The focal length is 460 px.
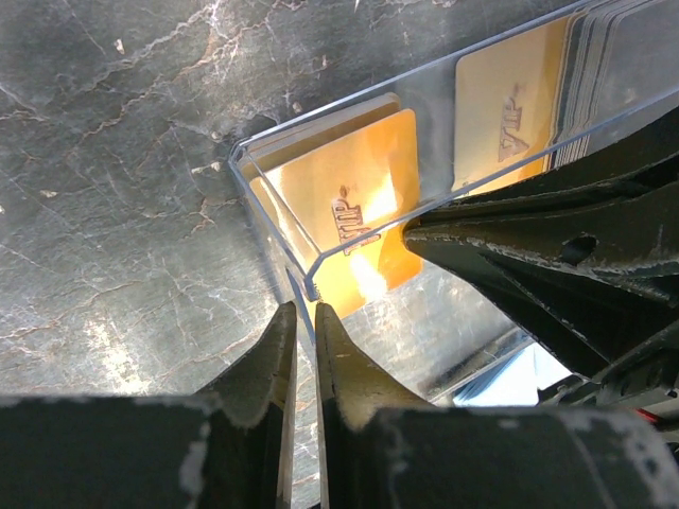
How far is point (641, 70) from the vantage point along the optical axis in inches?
7.85

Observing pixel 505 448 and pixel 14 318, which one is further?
pixel 14 318

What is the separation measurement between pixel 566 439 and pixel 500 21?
16.5 cm

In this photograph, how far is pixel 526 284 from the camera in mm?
146

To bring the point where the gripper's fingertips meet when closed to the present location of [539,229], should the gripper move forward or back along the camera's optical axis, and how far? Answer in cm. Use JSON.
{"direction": "back", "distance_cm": 2.3}

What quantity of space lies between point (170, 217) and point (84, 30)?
0.191 ft

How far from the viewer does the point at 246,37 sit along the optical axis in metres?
0.12

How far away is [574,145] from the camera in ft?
0.66

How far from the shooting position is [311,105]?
5.76 inches

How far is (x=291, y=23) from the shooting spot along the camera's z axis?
12.9 centimetres

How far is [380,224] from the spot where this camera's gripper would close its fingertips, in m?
0.05

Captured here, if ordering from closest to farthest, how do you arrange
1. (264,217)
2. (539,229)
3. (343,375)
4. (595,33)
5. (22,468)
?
(22,468) → (343,375) → (539,229) → (264,217) → (595,33)

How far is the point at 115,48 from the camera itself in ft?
0.36

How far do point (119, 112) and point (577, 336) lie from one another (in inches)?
5.73

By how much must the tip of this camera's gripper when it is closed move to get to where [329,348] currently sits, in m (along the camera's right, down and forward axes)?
(0.008, 0.002, -0.044)

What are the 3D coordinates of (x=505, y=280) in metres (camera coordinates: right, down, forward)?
(0.056, 0.009, 0.160)

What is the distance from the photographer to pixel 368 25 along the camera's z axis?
14.0cm

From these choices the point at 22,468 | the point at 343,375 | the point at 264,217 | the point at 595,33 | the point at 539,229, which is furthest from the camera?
the point at 595,33

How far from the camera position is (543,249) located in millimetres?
121

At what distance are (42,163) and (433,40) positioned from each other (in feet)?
0.41

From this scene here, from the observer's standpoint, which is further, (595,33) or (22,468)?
(595,33)

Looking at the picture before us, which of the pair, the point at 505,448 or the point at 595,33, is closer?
the point at 505,448

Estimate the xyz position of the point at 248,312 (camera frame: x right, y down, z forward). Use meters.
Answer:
(-0.038, 0.024, 0.187)

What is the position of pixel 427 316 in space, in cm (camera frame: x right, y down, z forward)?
(4.7, 3.4, 25.5)

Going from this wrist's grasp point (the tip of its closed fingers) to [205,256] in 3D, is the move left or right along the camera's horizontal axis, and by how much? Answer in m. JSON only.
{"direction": "left", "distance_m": 0.037}

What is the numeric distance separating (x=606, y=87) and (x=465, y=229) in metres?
0.10

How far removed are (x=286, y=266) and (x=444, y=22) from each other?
3.90 inches
